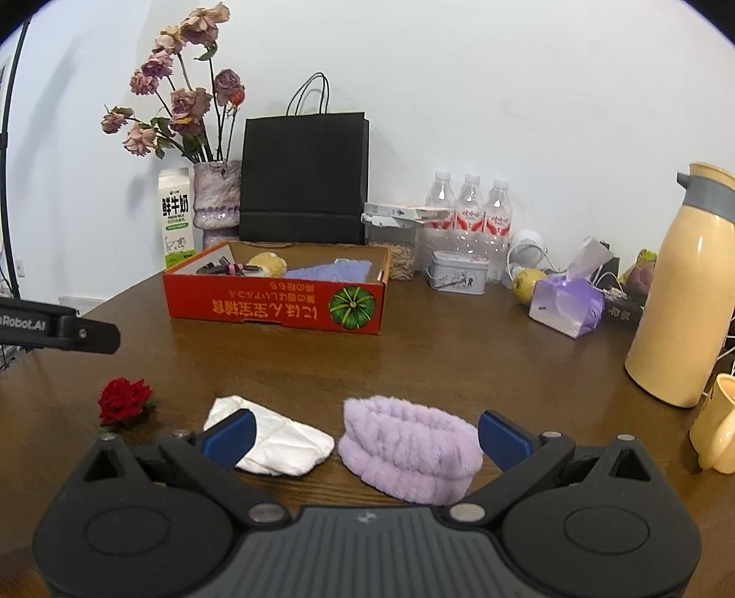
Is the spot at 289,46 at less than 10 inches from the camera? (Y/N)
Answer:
N
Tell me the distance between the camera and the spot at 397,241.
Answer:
~25.3 inches
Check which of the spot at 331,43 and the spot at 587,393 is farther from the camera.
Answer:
The spot at 331,43
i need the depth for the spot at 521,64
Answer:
~20.4 inches
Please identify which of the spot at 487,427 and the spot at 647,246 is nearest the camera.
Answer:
The spot at 487,427
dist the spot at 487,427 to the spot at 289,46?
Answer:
~33.3 inches
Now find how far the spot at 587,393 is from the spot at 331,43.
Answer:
~32.2 inches
